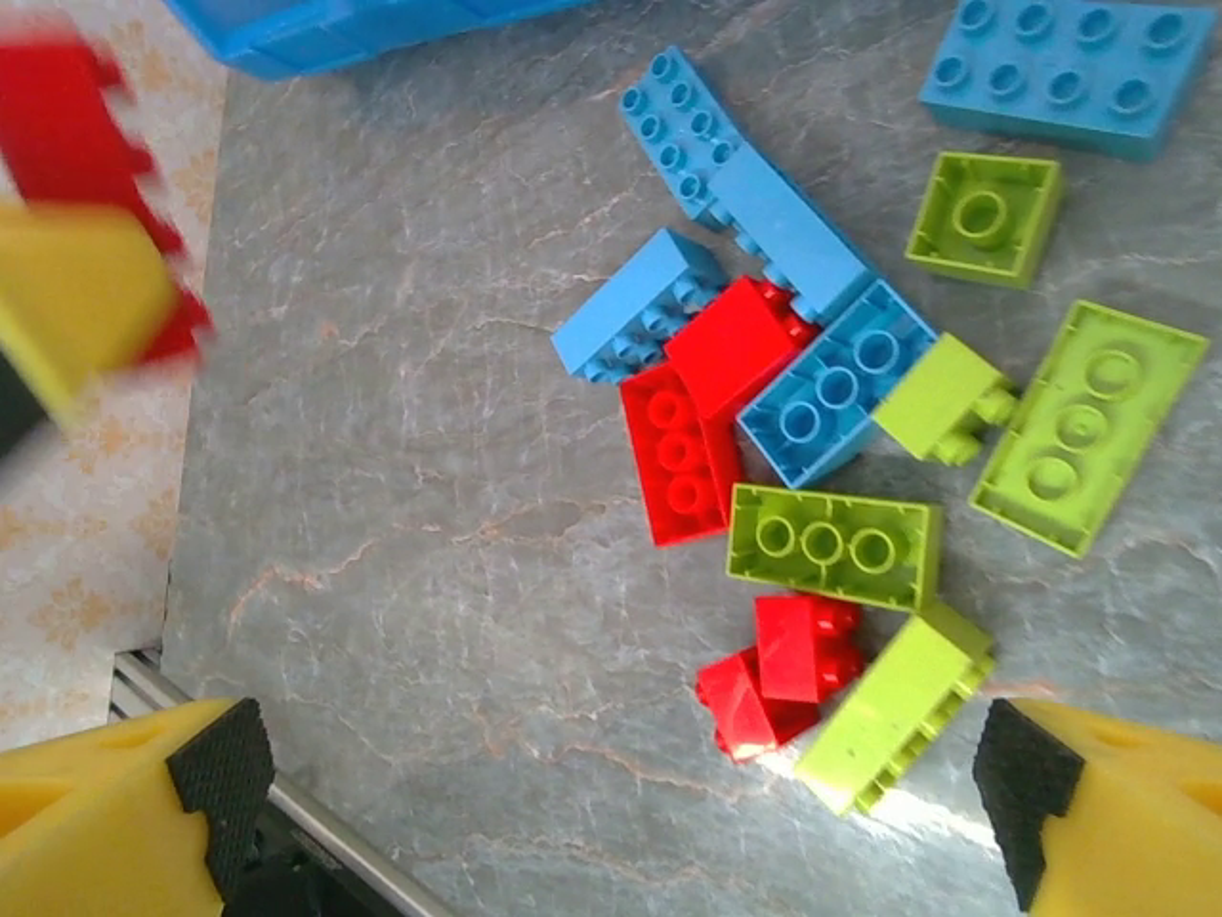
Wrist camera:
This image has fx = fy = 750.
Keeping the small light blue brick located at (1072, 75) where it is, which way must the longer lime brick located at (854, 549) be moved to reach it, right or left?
right
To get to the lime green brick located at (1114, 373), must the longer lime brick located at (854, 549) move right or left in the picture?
right
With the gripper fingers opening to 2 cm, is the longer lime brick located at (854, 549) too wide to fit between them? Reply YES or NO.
YES
